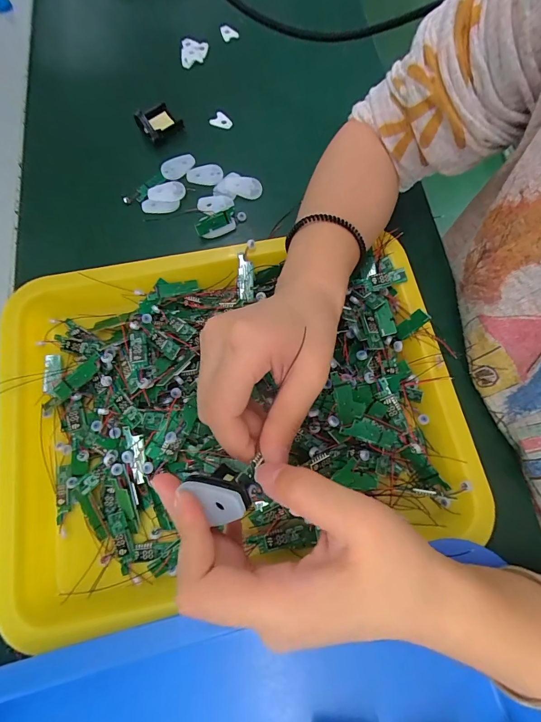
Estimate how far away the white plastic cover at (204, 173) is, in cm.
35.7
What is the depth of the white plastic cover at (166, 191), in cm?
34.8
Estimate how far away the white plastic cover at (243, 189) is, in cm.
35.3
